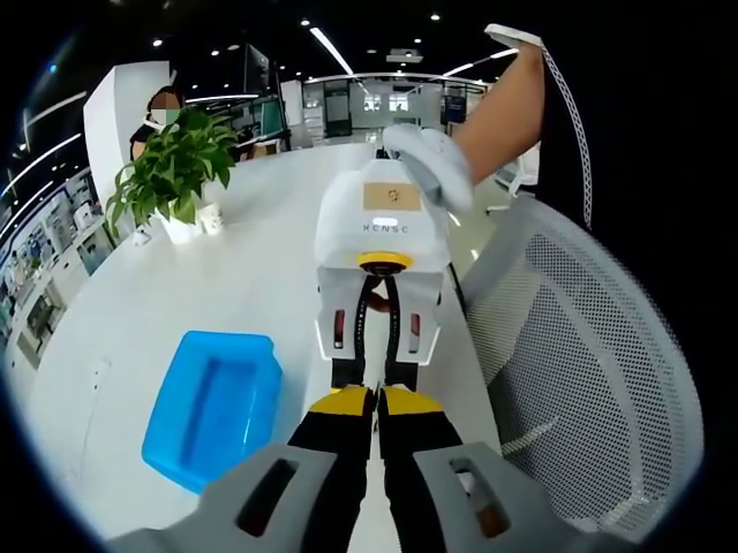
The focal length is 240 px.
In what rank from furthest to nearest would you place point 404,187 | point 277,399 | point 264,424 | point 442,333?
point 442,333
point 277,399
point 264,424
point 404,187

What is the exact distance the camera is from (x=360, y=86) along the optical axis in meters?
4.515

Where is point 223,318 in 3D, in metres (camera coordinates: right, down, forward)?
(-0.218, 0.059, 0.302)

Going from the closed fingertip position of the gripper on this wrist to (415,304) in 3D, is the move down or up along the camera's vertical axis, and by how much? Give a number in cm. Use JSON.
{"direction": "up", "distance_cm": 4.1}

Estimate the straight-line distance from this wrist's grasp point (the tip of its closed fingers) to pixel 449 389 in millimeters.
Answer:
137

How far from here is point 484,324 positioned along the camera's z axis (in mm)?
289

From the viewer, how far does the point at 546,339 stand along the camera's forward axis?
0.201m

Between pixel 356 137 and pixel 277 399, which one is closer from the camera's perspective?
pixel 277 399

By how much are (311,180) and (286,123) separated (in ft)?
3.509

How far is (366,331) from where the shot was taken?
0.284 metres

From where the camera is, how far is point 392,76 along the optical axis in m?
4.327

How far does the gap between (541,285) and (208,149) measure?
0.640m

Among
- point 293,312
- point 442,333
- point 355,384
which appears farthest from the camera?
point 293,312

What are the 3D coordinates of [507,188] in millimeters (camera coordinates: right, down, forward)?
(1158, -773, 1775)

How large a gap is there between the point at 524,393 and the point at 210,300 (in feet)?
1.483

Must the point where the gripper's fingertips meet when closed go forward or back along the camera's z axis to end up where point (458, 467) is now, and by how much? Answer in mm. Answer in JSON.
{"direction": "back", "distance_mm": 67}

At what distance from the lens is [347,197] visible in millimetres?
104

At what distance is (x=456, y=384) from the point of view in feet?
0.731

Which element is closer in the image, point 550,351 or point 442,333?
point 550,351

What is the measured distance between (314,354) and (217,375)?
12.5 cm

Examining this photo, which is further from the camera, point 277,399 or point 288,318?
point 288,318

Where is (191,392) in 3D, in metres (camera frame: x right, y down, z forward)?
(-0.205, 0.129, 0.195)

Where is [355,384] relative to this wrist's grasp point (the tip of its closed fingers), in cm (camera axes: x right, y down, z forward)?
(-1.6, 1.4, 3.8)

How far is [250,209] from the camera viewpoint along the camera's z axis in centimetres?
62.1

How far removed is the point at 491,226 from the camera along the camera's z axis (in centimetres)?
199.3

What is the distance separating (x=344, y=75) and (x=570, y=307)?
6.447m

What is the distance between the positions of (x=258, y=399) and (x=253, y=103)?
657.5 cm
